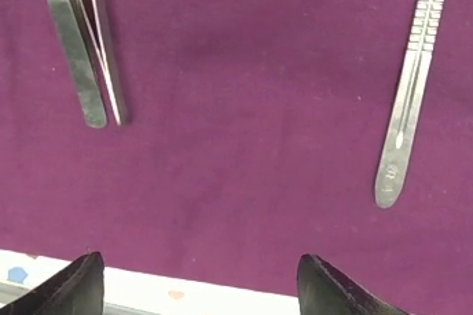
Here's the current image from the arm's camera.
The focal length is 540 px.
[request] Quick one: fingertip distance to the thin silver instrument at column 85, row 39, in inches?
[reply] 4.8 inches
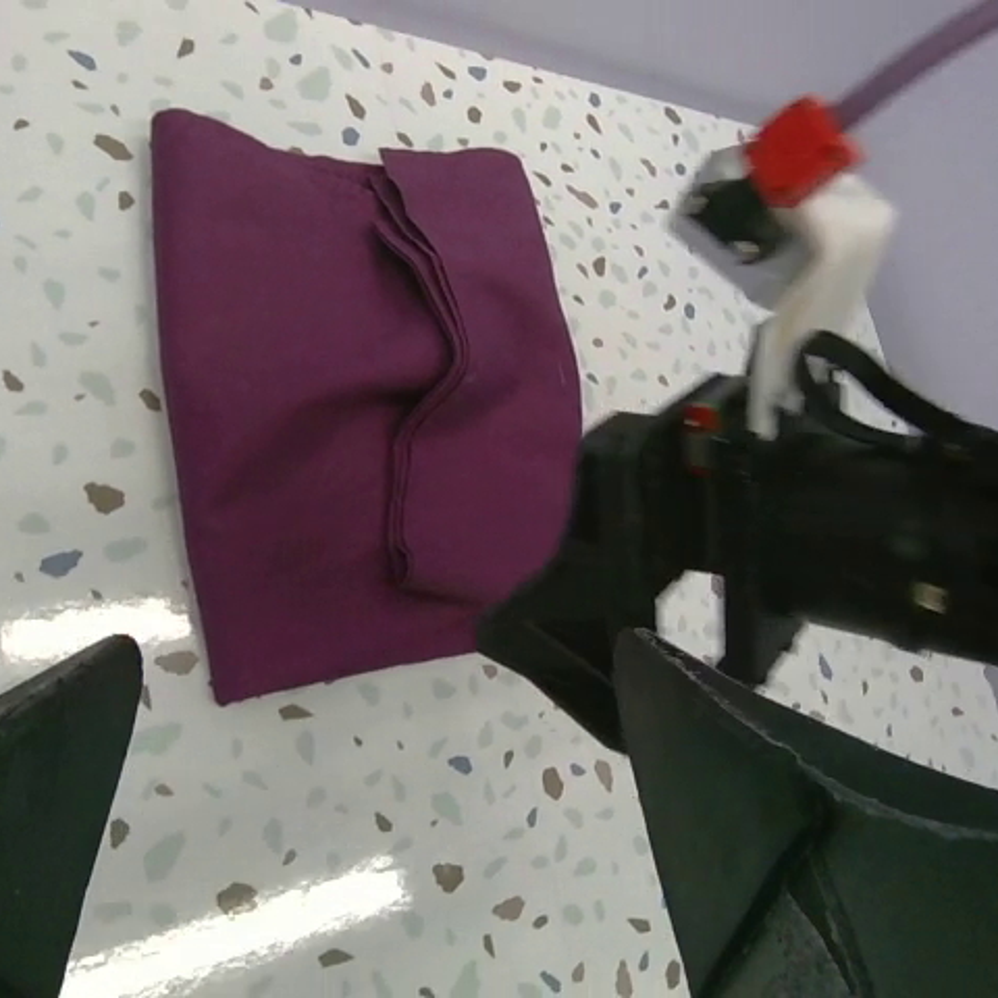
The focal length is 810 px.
[request] Quick one: fingertip distance to the cloth at column 375, row 385, in inches?
[reply] 11.9 inches
